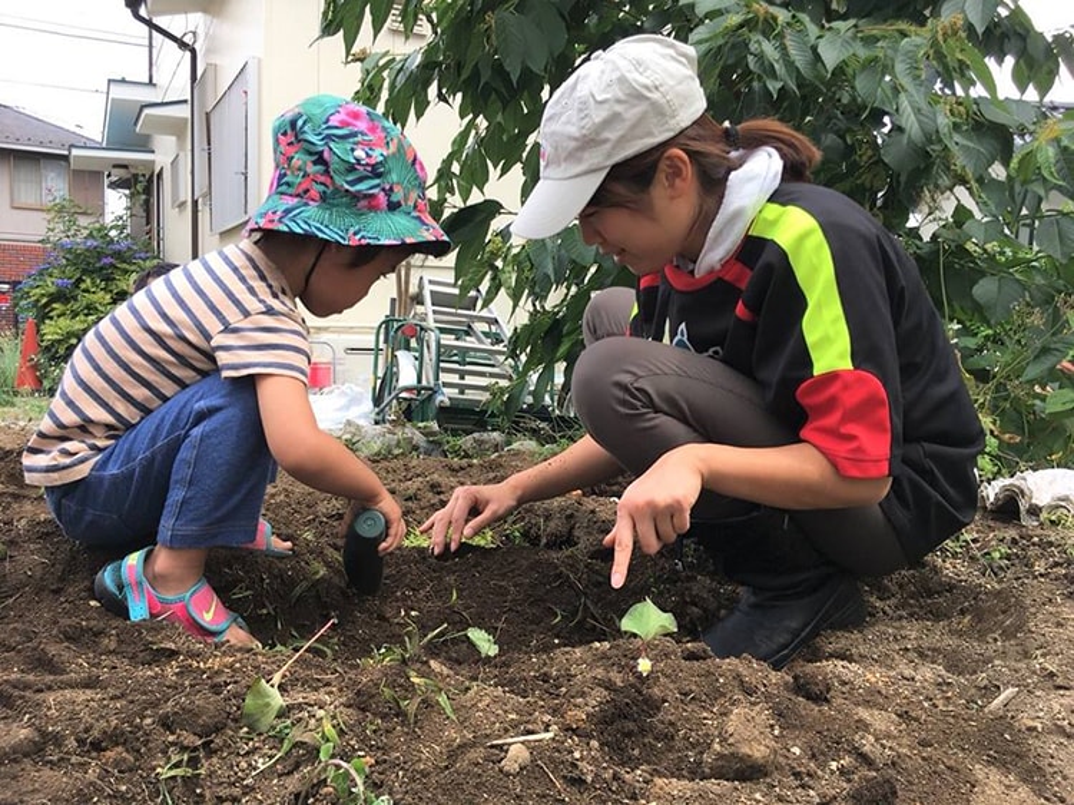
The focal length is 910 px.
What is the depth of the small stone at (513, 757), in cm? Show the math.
Opposite edges: (515, 743), (515, 775)
Real span ≈ 3.5 cm
Span in pixels = 775 - 743 = 32 px
Depth = focal length * real span / span in pixels = 910 * 3.5 / 32 = 99.5 cm
